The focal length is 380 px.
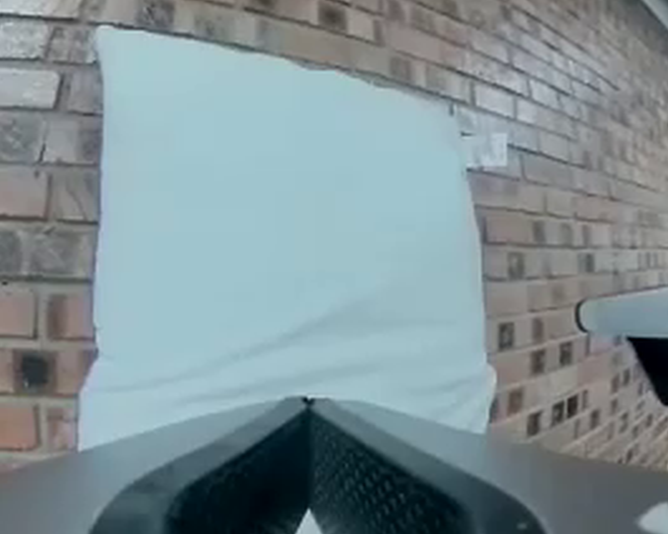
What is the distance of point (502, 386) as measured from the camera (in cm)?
62.3

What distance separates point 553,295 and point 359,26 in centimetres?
60.3

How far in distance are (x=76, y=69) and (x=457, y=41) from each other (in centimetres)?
61.7

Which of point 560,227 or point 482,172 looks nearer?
point 482,172

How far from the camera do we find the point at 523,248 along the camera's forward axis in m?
0.656

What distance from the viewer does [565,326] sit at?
71.8 centimetres

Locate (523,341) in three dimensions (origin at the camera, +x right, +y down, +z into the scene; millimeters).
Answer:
(336, 136, 649)

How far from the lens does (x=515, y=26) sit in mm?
707

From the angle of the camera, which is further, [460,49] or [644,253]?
[644,253]

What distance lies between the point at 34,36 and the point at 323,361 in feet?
1.547

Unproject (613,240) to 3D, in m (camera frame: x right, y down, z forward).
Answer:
(0.694, -0.050, 0.840)

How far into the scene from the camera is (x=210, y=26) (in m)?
0.407

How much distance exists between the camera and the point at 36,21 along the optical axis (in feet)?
1.010

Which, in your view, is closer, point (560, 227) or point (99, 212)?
point (99, 212)

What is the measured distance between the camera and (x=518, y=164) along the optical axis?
66.3 cm

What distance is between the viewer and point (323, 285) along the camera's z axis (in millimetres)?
315

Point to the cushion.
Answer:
(273, 245)

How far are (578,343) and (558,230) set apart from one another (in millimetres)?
245
